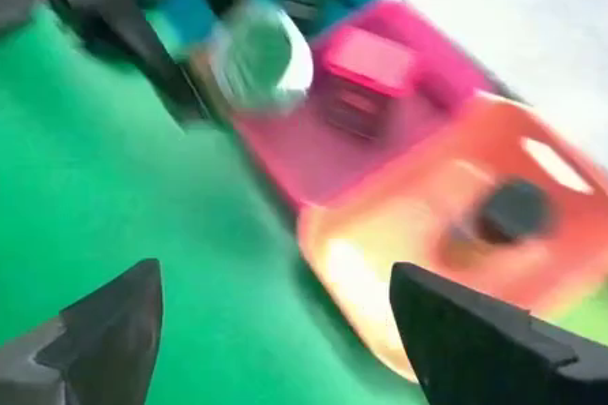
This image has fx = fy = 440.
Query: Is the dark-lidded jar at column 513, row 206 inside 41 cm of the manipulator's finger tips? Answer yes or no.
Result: yes
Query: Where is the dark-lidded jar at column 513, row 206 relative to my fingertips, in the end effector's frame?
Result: right 16.3 cm, down 4.4 cm, forward 16.5 cm
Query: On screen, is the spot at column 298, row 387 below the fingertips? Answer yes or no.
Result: yes
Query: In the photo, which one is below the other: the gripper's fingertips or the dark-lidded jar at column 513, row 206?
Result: the gripper's fingertips
